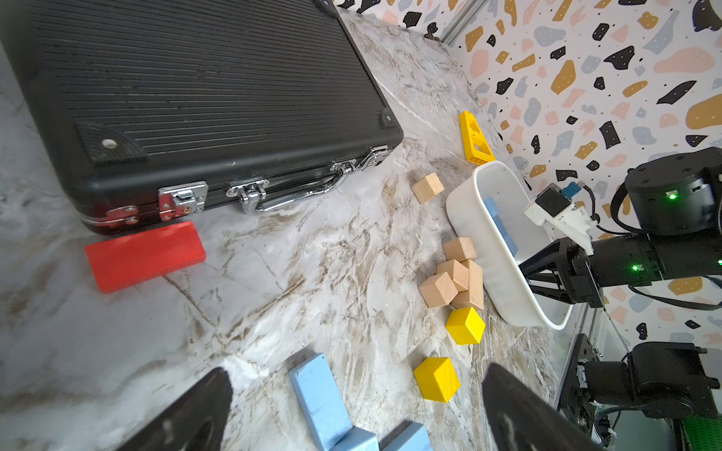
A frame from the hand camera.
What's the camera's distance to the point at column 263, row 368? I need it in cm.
20.0 cm

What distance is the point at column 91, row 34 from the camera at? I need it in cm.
15.7 cm

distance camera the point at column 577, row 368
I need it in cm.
45.0 cm

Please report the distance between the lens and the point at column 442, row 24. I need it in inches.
27.0 in

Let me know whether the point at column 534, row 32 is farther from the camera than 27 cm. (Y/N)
Y

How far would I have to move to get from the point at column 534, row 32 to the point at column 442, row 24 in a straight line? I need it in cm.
22.5 cm

